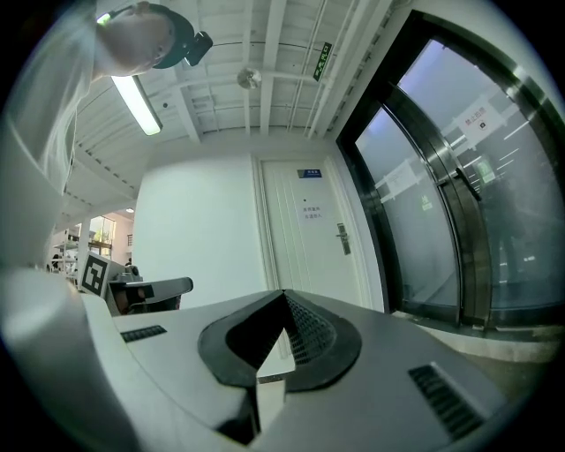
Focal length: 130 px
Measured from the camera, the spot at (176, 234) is 101.4 cm away.
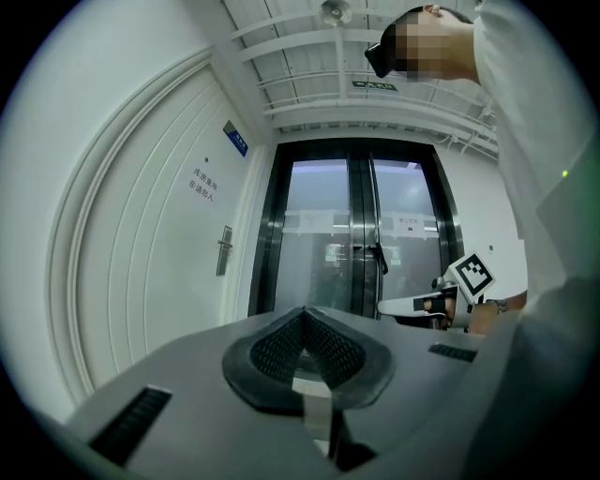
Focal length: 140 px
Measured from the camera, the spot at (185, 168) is 54.2 cm away.
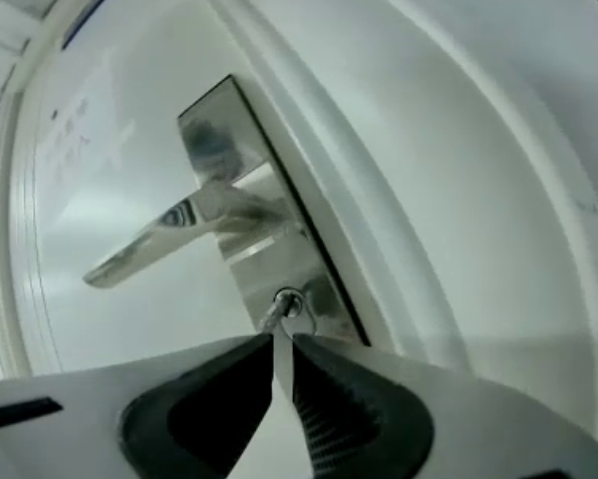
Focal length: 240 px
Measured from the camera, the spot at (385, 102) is 11.4 cm away.
